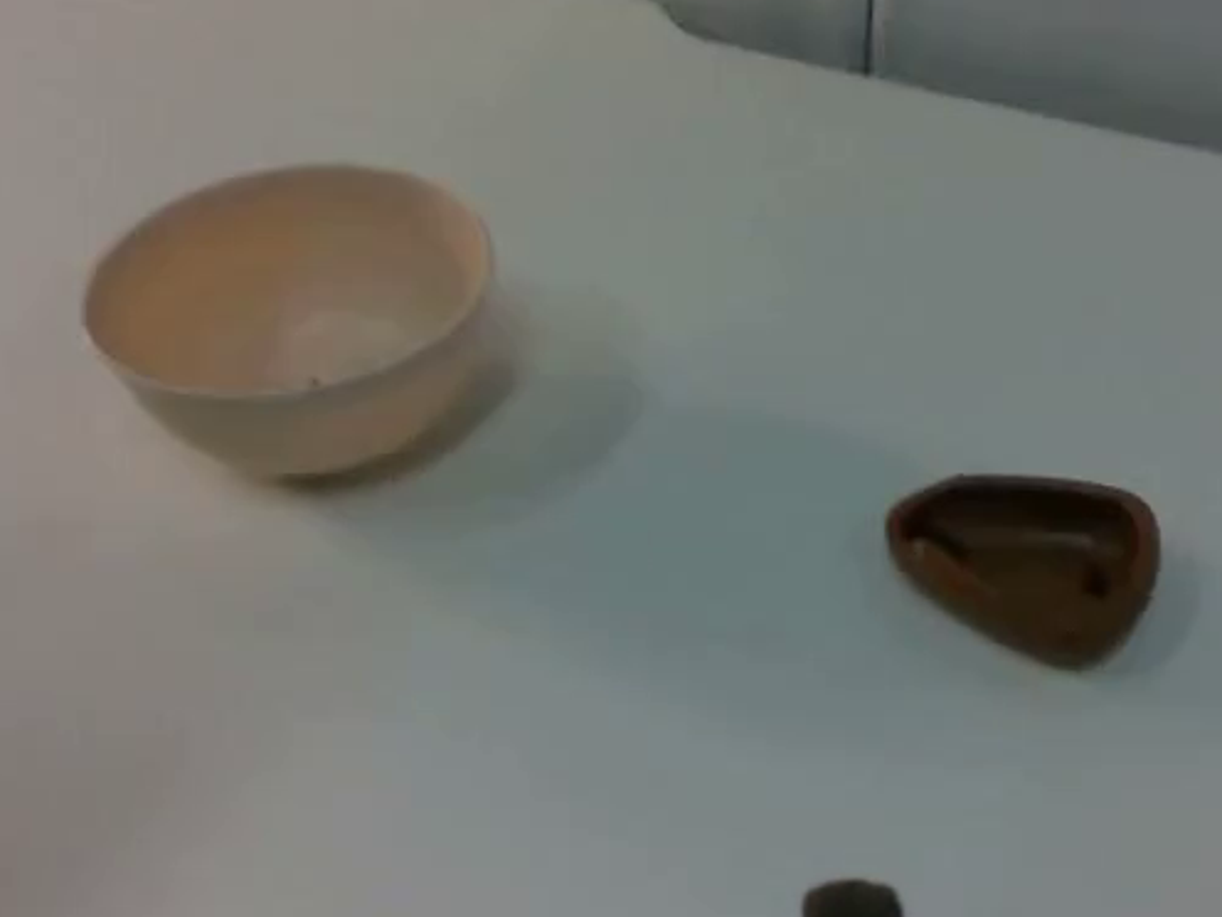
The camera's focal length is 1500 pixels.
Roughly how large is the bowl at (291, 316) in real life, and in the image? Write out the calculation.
Real span ≈ 14.2 cm
Edge pixels: (84, 321), (484, 321)
Apparent span = 484 - 84 = 400 px
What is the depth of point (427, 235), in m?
0.61
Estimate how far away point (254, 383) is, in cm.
61.4
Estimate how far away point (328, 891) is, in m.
0.45
